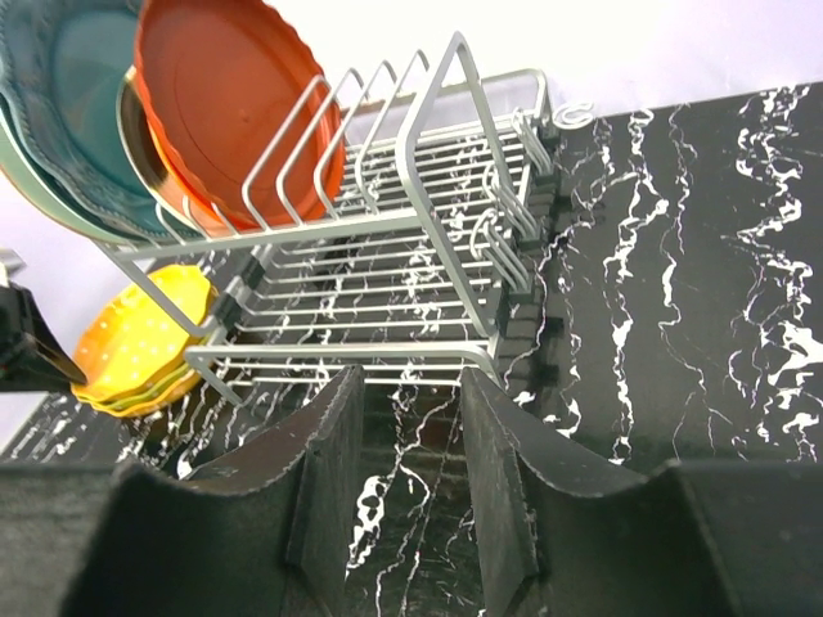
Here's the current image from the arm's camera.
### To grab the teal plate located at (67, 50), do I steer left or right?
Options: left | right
left

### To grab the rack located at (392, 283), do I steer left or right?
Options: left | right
left

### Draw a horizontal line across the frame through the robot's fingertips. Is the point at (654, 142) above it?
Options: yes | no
yes

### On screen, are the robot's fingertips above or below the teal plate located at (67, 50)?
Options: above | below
below

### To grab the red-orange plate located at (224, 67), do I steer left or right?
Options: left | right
left

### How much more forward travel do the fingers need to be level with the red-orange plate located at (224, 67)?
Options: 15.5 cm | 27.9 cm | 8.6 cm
27.9 cm

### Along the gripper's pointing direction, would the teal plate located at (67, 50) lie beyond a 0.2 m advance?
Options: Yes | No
Yes

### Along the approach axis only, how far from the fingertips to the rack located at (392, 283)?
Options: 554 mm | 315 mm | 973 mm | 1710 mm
315 mm

